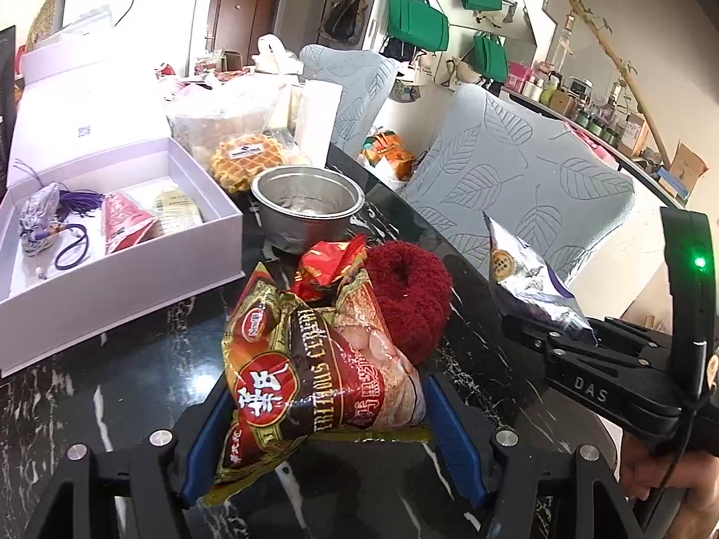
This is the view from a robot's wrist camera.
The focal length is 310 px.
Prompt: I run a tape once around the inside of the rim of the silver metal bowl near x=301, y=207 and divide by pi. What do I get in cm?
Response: 9.0 centimetres.

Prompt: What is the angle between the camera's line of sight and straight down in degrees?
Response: 52°.

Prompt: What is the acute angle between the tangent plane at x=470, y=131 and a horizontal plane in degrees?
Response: 70°.

